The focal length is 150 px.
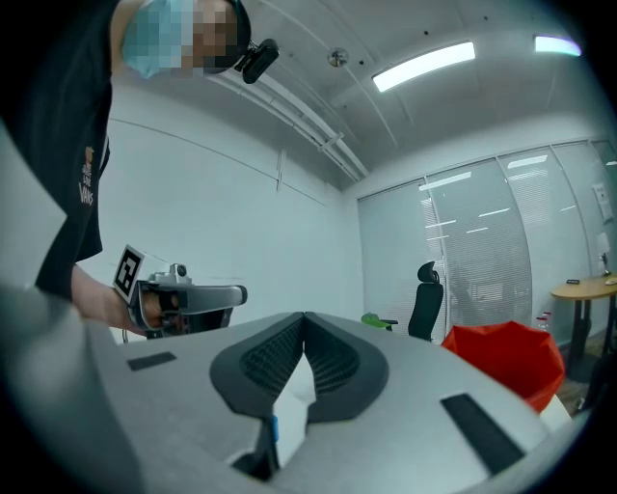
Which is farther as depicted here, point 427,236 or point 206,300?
point 427,236

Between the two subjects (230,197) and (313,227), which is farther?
(313,227)

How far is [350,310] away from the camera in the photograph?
207.0cm

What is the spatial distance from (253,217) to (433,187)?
2263 mm

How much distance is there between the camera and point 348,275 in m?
2.21

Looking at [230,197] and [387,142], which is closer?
[230,197]

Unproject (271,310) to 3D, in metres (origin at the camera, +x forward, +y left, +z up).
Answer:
(1.243, 0.326, -0.622)

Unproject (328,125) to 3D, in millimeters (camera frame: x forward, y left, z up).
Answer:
(1415, -250, 1363)

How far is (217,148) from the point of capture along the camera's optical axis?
1.13m

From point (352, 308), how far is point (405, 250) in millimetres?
1144

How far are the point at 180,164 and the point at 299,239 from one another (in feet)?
4.50

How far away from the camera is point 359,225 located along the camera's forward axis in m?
2.25

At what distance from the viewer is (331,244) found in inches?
80.47

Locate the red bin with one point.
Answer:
[505,353]

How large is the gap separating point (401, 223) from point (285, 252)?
1.61 m

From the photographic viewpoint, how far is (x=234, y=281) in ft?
3.55

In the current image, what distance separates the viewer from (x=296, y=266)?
1.54 meters

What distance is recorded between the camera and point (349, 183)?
251.5 centimetres
